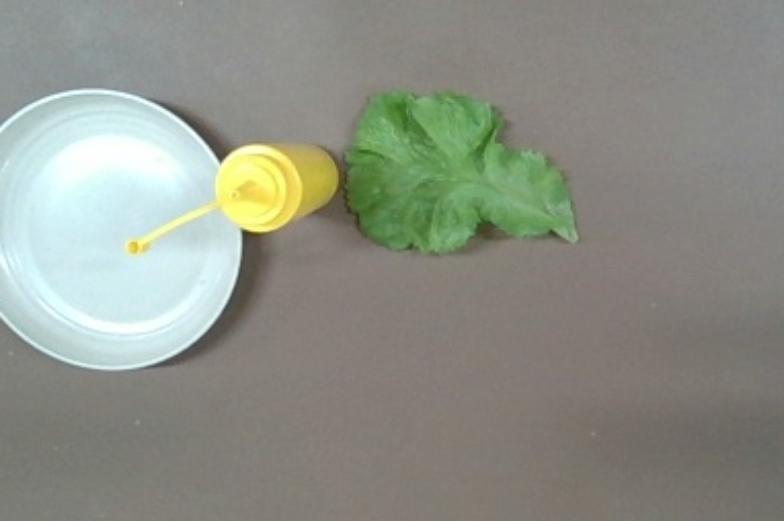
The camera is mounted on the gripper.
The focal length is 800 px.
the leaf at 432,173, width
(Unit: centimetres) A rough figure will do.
10 centimetres

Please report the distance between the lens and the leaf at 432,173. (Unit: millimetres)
556 millimetres

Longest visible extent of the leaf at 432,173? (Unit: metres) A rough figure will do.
0.15 metres

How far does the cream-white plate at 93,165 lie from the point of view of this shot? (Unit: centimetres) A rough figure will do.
57 centimetres

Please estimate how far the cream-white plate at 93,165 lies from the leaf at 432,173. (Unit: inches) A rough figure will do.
10 inches

